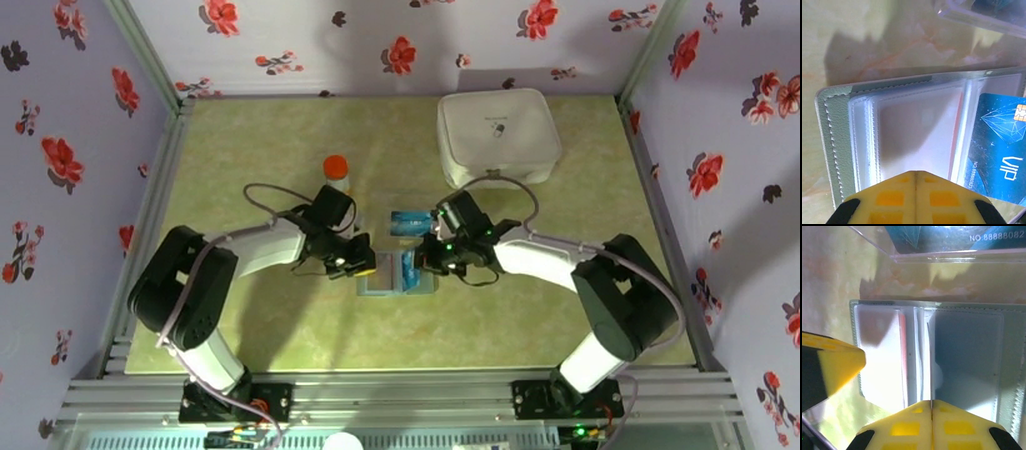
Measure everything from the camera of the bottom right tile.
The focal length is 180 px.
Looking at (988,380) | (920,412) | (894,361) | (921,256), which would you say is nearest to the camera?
(920,412)

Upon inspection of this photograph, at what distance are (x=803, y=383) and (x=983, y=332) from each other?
0.120 metres

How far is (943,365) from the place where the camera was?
12.3cm

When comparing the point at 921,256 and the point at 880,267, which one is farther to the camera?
the point at 880,267

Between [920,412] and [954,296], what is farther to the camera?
[954,296]

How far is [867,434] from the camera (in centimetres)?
6.2

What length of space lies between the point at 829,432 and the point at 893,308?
0.292 m

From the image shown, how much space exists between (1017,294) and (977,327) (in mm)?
27

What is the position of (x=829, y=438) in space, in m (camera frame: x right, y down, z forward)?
(-0.149, 0.178, 0.329)

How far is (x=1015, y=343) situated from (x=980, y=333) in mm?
19

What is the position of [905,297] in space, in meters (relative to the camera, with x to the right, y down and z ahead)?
(-0.007, -0.032, 0.144)

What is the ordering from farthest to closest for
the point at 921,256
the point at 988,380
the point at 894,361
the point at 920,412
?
the point at 894,361, the point at 921,256, the point at 988,380, the point at 920,412

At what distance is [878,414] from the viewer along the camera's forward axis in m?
0.203

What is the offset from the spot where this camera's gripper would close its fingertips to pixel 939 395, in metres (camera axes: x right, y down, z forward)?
(0.009, 0.005, 0.038)

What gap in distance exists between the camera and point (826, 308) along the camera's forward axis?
23.3cm

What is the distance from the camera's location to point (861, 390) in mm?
203

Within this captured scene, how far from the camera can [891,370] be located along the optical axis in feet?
0.506

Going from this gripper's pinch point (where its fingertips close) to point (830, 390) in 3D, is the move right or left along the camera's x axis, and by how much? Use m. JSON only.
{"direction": "left", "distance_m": 0.068}

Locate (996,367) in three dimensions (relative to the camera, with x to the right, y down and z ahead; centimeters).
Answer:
(4.6, 1.7, 9.8)

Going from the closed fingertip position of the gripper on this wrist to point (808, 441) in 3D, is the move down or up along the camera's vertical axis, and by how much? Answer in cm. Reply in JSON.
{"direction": "down", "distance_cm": 16.9}

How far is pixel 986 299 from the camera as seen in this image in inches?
4.02

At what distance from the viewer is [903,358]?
14.4cm

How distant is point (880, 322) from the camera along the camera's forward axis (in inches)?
5.92

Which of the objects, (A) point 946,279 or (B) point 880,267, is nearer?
(A) point 946,279

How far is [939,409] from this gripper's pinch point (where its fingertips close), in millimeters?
15

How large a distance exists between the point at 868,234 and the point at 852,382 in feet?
0.534

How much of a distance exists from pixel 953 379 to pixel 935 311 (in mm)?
46
